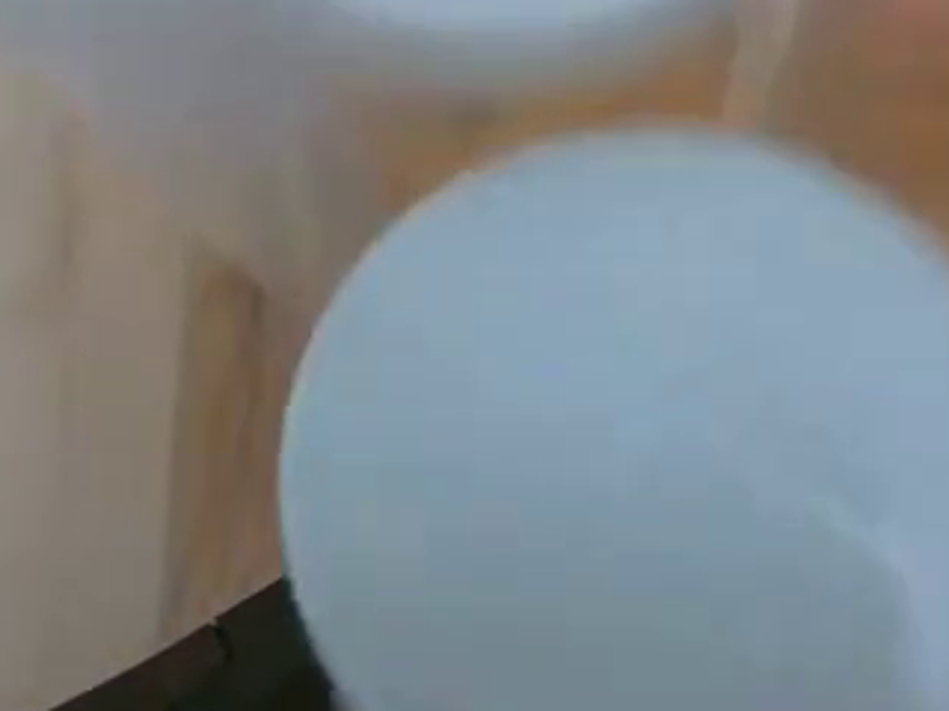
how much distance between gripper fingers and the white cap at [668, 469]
Approximately 0.047 meters
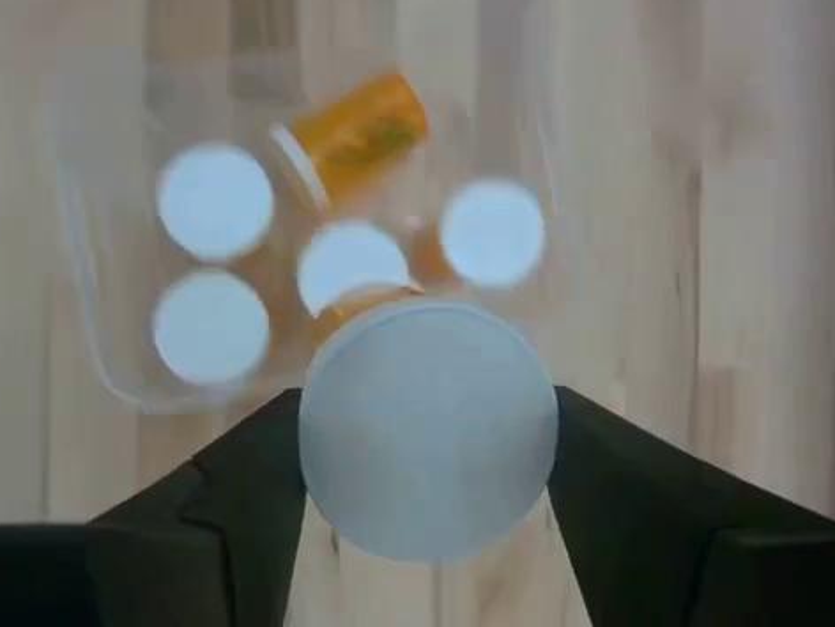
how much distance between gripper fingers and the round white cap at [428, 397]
Approximately 0.016 meters
